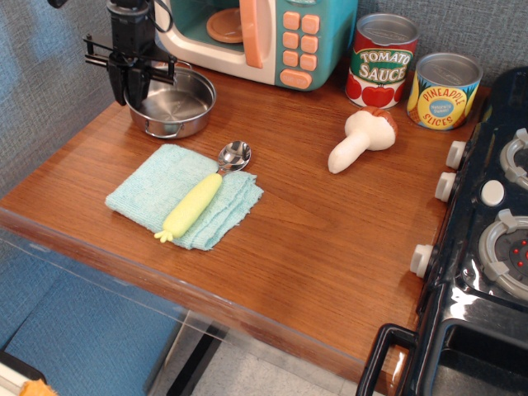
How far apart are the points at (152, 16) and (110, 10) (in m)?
0.051
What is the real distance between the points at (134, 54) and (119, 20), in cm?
3.6
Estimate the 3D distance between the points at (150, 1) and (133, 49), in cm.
5.3
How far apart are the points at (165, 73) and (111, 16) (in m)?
0.076
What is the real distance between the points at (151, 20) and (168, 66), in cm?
5.1
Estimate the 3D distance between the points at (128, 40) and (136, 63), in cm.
3.5
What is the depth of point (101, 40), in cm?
53.0
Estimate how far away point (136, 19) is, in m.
0.491
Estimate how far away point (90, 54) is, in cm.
54.0
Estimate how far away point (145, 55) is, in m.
0.518
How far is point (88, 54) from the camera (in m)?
0.540
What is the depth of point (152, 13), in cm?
52.1
